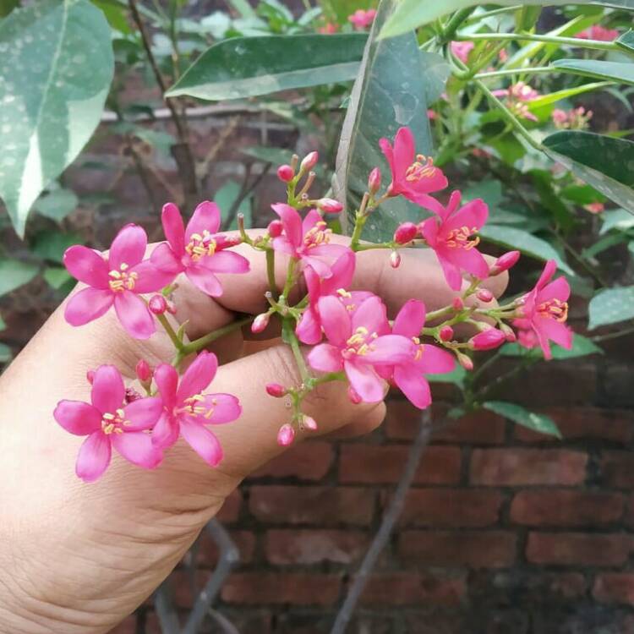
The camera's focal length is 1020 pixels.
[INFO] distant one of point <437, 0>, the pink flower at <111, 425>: the pink flower at <111, 425>
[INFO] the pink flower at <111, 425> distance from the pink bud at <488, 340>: 11 centimetres
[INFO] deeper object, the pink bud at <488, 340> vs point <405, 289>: point <405, 289>
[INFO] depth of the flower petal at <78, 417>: 28 centimetres
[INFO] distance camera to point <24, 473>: 34 centimetres
